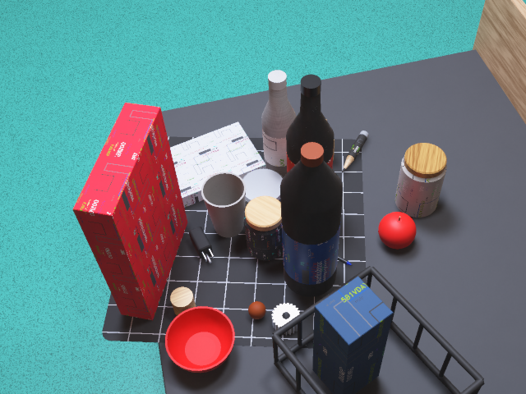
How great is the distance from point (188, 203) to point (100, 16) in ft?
5.651

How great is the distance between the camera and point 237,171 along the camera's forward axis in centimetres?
121.5

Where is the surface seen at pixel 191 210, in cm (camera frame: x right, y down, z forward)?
(-12.9, 2.5, 120.3)

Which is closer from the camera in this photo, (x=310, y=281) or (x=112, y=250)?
(x=112, y=250)

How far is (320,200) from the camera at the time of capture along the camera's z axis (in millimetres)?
893

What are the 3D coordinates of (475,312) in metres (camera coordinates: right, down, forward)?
(0.338, 0.184, 1.054)

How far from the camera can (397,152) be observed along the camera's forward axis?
126.5 cm

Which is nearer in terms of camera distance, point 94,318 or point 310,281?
point 310,281

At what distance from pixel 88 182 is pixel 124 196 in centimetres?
5.2

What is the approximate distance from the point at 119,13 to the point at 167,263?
1.841 m

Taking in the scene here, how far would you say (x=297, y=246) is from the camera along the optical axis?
3.198 ft

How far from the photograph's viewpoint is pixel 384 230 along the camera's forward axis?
110.3 centimetres

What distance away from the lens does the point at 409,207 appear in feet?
3.767

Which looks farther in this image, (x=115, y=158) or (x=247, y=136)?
(x=247, y=136)

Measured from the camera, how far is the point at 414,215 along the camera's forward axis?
3.806 feet

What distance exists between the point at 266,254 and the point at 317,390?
0.285 m

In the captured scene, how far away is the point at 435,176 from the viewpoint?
108.0 centimetres
